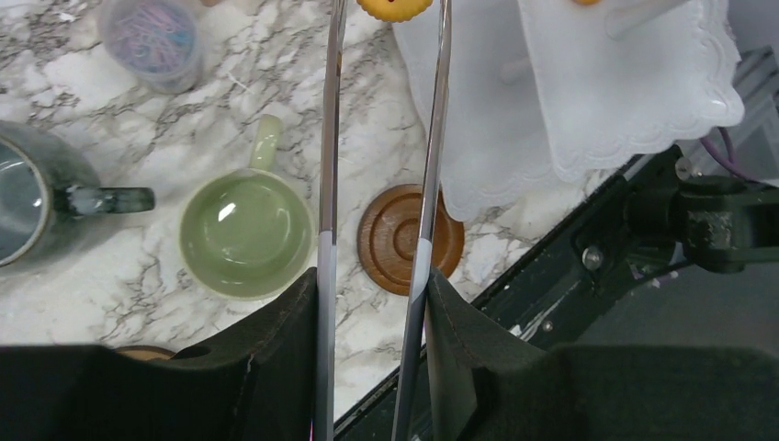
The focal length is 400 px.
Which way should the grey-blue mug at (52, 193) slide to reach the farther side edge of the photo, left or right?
Right
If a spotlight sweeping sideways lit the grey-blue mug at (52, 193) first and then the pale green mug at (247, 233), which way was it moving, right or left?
Right
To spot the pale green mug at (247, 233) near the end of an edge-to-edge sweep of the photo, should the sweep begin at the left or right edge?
Right
